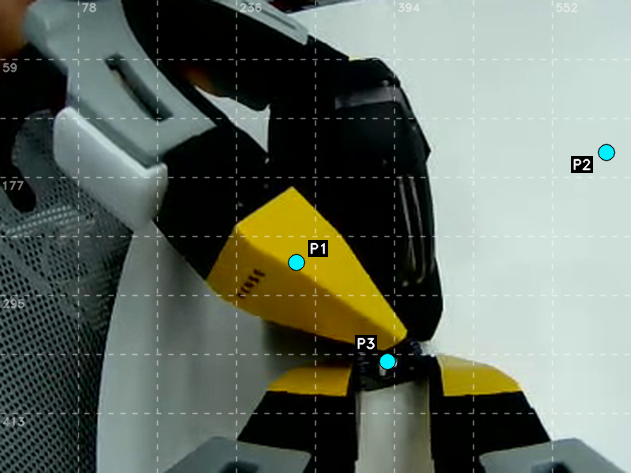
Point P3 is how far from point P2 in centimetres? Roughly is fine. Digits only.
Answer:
17
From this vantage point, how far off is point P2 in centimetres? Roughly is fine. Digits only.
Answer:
16
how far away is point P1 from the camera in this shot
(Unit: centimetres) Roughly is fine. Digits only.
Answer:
8
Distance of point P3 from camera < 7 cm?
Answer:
no
